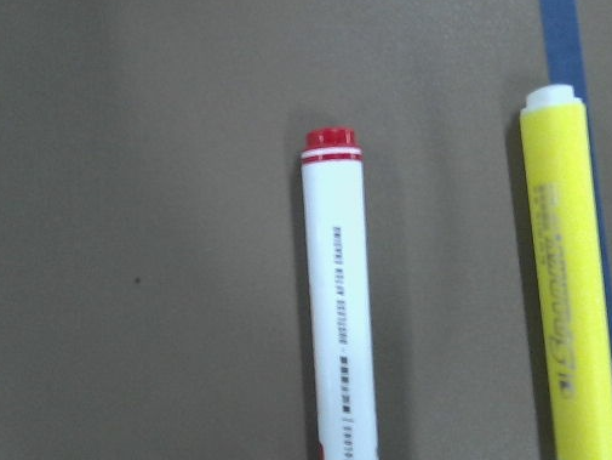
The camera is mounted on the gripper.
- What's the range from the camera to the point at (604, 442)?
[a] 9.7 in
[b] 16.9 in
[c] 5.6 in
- [c] 5.6 in
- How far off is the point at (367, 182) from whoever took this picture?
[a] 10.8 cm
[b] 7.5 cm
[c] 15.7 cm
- [c] 15.7 cm
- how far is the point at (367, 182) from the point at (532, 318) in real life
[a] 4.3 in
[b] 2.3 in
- [b] 2.3 in
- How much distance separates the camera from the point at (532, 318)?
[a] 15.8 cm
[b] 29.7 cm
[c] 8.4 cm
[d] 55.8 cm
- [a] 15.8 cm
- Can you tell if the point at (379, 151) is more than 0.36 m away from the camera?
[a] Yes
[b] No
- [b] No
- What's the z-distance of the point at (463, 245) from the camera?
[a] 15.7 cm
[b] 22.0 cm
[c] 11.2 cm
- [a] 15.7 cm
